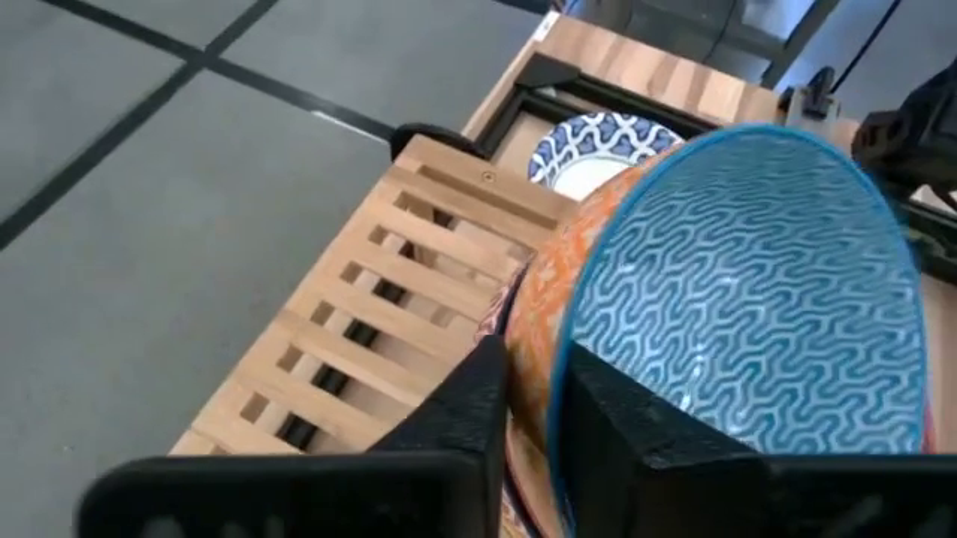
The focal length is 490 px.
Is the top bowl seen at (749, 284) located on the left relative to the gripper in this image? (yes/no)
no
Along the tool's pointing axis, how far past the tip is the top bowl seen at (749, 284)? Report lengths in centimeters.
3.9 cm
